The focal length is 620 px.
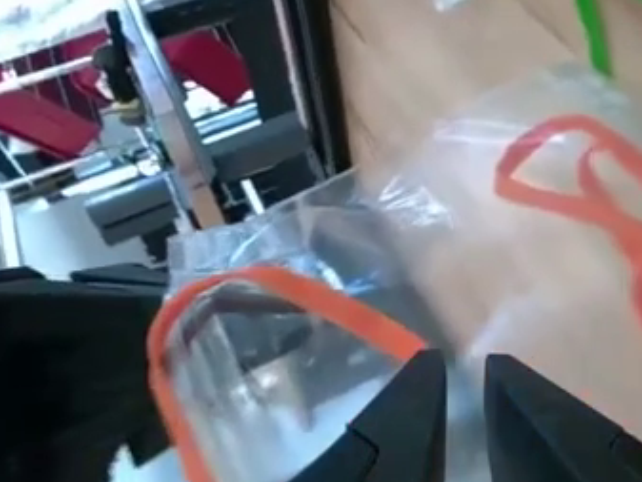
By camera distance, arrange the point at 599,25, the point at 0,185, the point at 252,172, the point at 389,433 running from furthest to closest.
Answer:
the point at 0,185, the point at 252,172, the point at 599,25, the point at 389,433

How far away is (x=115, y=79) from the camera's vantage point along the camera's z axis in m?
1.584

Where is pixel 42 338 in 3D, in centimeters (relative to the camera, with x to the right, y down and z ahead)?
(-6.7, 2.4, 16.1)

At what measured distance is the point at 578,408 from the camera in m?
0.076

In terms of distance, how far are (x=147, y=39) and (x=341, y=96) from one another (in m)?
1.103

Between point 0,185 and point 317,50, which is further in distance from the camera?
point 0,185

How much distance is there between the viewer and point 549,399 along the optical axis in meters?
0.080

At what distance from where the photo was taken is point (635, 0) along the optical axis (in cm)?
18.7

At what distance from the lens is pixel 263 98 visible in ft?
6.213

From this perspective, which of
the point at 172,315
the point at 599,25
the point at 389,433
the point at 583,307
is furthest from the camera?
the point at 583,307

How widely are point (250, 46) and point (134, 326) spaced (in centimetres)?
172.9

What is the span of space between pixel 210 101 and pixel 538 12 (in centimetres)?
243.1

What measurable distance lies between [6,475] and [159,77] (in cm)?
138.4

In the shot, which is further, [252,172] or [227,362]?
[252,172]

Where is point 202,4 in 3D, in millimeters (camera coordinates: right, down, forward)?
(-296, -608, 1695)

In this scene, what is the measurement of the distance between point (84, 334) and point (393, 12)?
297 mm

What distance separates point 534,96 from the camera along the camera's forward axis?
0.265 metres

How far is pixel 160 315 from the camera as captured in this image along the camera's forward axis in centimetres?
15.2

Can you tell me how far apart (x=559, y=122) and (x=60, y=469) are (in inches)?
8.55

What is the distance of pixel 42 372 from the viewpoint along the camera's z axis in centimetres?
16.2

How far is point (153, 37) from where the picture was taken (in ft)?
5.167

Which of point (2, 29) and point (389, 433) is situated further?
point (2, 29)

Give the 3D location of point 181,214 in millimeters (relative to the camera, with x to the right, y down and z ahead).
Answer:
(-297, -56, 1417)
